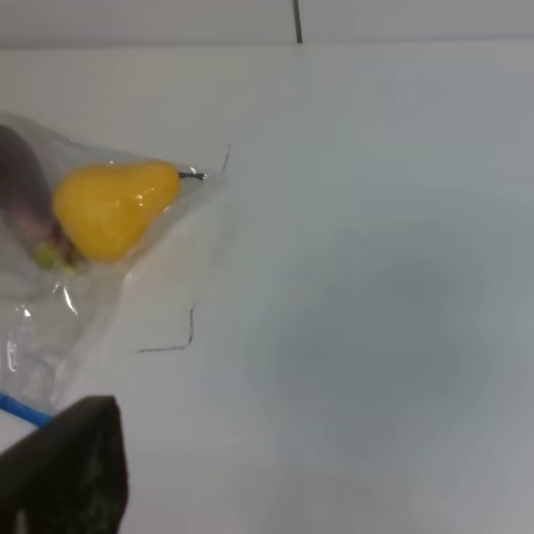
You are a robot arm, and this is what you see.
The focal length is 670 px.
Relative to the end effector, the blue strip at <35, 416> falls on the left.
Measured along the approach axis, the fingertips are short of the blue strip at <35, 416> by 0.27 m.
